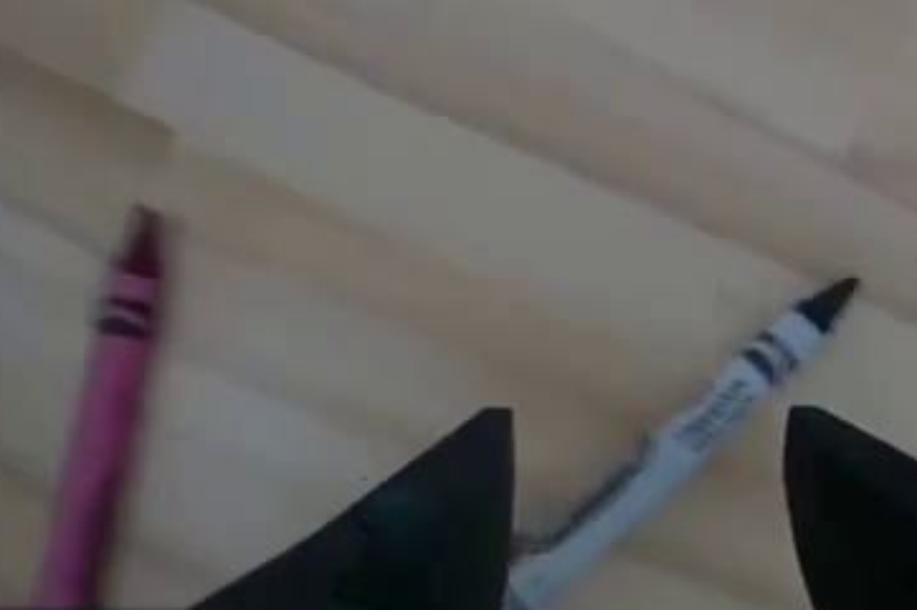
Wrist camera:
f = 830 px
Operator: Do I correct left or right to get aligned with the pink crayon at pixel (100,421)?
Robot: left
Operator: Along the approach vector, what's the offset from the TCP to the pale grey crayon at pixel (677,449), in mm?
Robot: 31 mm
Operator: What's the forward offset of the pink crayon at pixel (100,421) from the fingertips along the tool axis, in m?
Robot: 0.031 m
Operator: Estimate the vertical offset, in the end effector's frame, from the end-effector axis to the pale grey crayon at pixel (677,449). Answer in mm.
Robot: down by 21 mm
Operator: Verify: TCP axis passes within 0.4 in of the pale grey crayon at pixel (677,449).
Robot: no
